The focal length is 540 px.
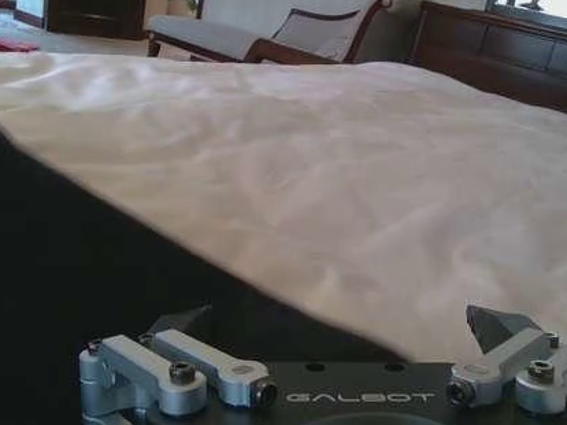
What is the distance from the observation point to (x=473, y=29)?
109.03 inches

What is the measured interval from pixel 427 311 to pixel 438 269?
59mm

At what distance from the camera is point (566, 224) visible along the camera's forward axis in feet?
1.55

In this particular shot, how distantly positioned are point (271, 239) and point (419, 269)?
0.328ft

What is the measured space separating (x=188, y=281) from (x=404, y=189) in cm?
25.3

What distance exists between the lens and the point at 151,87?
0.60 metres

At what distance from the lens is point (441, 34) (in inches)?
113.14

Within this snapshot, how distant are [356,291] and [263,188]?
0.460ft

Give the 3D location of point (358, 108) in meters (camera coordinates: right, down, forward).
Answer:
(0.105, -0.144, 0.740)

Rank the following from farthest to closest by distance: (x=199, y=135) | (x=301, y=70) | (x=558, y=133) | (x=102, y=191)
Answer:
1. (x=301, y=70)
2. (x=558, y=133)
3. (x=199, y=135)
4. (x=102, y=191)

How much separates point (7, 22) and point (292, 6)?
2.34 metres

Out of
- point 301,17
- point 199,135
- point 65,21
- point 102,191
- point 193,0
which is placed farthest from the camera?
point 193,0

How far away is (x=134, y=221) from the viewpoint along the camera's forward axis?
1.053ft

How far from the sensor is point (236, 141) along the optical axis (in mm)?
496

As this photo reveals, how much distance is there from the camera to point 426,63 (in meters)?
2.95

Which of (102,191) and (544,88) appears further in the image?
(544,88)

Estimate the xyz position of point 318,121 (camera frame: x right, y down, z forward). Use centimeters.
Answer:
(4.1, -10.7, 62.5)

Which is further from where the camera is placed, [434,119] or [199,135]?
[434,119]

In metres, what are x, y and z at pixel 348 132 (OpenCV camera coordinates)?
(0.075, -0.092, 0.613)

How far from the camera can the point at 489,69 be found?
108.69 inches

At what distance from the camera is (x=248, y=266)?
30.6 centimetres

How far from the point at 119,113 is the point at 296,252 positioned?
0.792 feet

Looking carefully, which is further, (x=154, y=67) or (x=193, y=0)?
(x=193, y=0)
